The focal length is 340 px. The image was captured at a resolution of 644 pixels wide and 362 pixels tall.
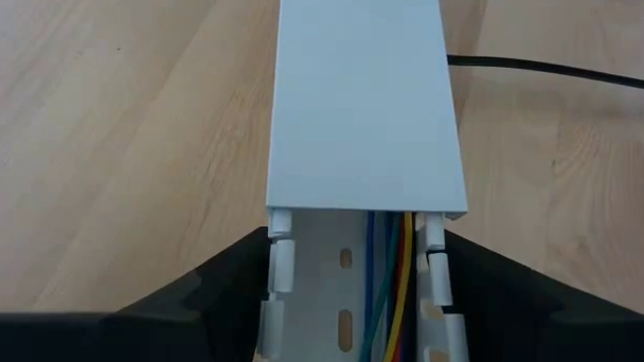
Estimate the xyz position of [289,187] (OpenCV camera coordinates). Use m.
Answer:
(-0.008, 0.002, 0.083)

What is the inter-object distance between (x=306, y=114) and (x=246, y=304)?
0.049 metres

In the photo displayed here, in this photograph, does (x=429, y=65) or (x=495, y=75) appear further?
(x=495, y=75)

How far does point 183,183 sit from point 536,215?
0.478 ft

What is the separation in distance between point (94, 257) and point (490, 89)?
18.3 cm

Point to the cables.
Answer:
(388,291)

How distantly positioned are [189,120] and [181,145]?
0.49 inches

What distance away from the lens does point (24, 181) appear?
135 millimetres

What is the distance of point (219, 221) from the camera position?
0.134 m

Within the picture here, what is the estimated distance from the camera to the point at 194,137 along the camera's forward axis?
146 mm

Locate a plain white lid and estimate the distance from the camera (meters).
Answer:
(361,95), 0.093 meters

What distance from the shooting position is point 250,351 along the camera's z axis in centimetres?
8.5

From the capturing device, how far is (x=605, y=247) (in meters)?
0.138

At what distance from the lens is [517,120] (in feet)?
0.514

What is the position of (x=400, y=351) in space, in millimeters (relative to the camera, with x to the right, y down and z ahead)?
(21, 46, 92)

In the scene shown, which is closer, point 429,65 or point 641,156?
point 429,65

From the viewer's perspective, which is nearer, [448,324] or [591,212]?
[448,324]

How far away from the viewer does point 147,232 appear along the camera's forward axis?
0.131 meters

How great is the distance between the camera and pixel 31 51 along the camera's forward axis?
15.4 centimetres
